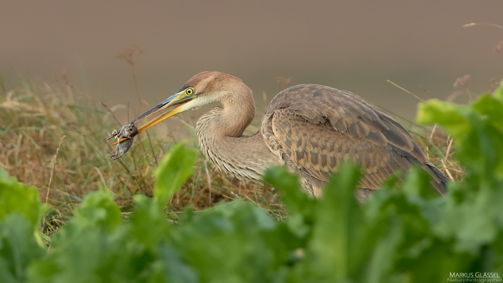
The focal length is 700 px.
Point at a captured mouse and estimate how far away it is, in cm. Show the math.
Position in the image: (127, 143)
Edge pixels: (114, 159), (132, 122)
Apparent size = √((132 - 114)² + (159 - 122)²) = 41 px
Actual size ≈ 6.7 cm
Depth = focal length · actual size / apparent size = 700 · 6.7 / 41 = 114.4 cm
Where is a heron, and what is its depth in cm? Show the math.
Position in the image: (295, 134)
Edge pixels: (134, 119), (449, 180)
Apparent size = √((449 - 134)² + (180 - 119)²) = 321 px
Actual size ≈ 49.4 cm
Depth = focal length · actual size / apparent size = 700 · 49.4 / 321 = 107.7 cm
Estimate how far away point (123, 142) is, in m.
1.121
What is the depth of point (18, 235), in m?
0.575
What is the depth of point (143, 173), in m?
1.184
